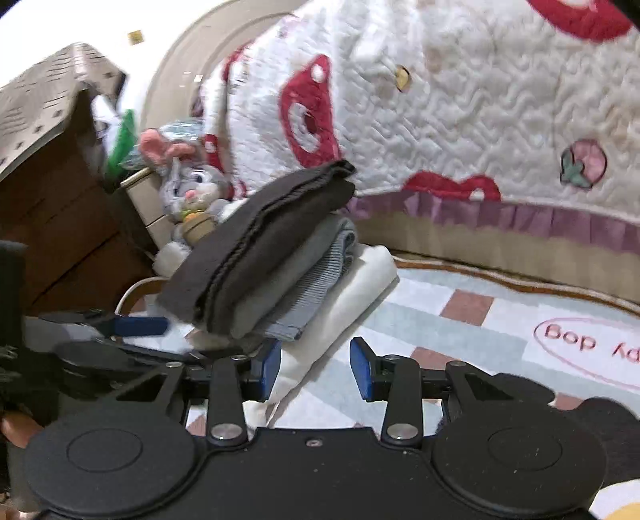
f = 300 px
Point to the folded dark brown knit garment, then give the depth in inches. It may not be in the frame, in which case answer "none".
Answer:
(256,240), 14.3 inches
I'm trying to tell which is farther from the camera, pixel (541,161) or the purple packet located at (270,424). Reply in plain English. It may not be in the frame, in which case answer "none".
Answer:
none
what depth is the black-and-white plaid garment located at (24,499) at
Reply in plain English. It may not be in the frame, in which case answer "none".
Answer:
none
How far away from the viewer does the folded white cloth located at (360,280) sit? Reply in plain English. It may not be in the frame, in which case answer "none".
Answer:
Its depth is about 17.8 inches.
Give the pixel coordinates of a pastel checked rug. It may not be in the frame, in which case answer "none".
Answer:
(460,320)
